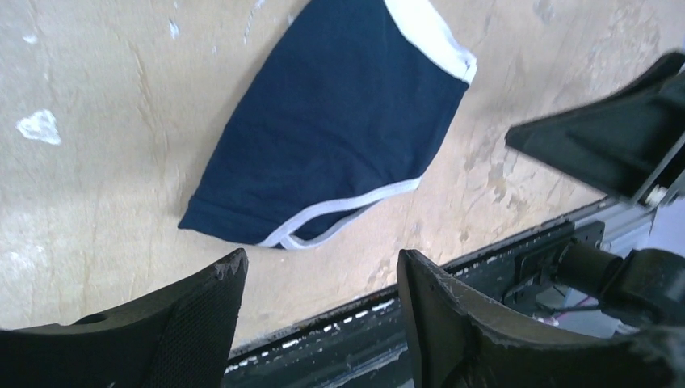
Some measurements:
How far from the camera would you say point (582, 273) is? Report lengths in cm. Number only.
43.7
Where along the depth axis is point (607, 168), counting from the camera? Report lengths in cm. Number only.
21.1
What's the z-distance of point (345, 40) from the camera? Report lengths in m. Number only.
0.238
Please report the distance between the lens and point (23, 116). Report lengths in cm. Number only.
17.2
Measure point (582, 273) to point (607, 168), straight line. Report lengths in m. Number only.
0.288
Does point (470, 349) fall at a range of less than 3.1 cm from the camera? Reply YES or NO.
NO.
